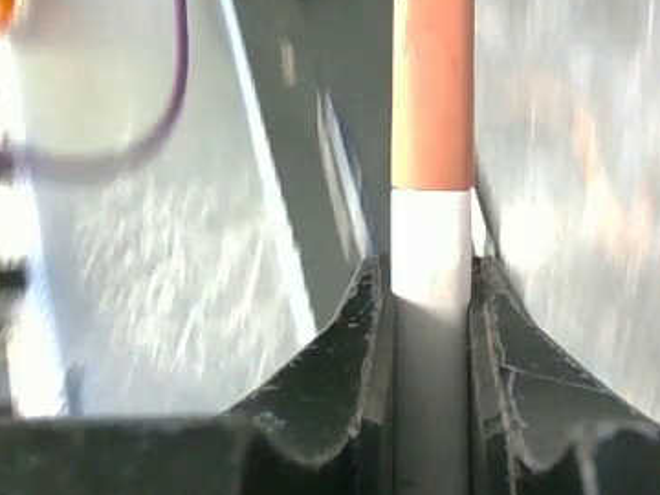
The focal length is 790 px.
Does the surface at (x=292, y=94) fall at a range of less than 0.67 m from the camera? (yes/no) -> Yes
Give me the depth of the surface at (x=233, y=149). Use meters. -> 0.423 m
please estimate depth for the surface at (x=294, y=292)
Use meters. -> 0.385 m
What's the distance from my viewpoint to the surface at (x=123, y=228) in meters? -> 0.543 m
